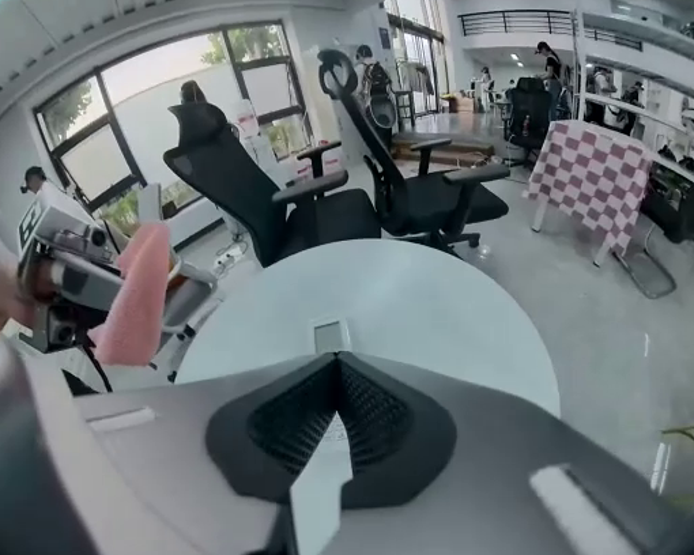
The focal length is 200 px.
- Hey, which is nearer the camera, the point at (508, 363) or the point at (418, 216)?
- The point at (508, 363) is the nearer one.
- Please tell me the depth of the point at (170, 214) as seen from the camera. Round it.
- The point at (170, 214) sits about 2.1 m away.
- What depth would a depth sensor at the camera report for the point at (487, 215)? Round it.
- 0.8 m or so.
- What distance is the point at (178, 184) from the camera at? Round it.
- About 2.1 m.
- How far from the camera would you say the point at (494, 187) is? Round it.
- 1.8 m.
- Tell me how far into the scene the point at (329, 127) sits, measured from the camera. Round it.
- Maybe 2.7 m.
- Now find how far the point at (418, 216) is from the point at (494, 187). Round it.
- Just about 1.7 m.
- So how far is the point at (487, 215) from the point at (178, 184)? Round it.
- That's roughly 3.4 m.
